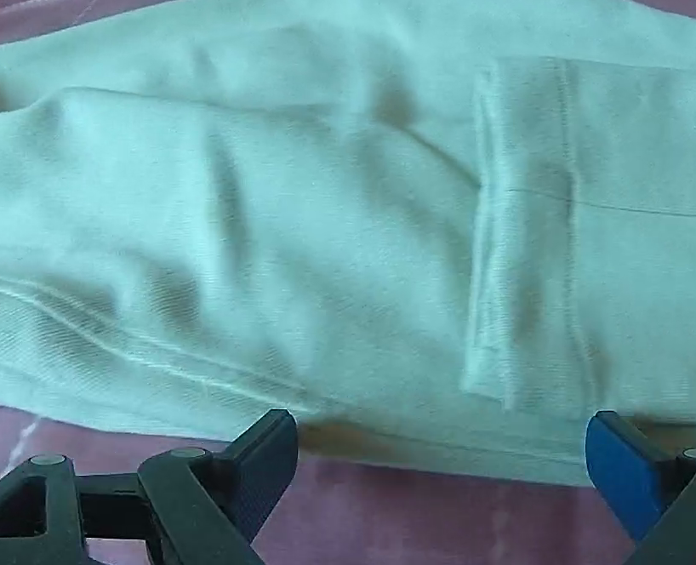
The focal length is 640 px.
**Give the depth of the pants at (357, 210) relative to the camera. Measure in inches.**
around 8.3 in

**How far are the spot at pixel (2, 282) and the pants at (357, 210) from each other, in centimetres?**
around 12.8 cm

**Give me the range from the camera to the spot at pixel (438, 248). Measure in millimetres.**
around 205 mm

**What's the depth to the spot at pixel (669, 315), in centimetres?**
around 17.4 cm

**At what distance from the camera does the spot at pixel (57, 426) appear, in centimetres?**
around 19.2 cm

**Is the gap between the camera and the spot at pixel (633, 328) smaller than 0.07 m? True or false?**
false

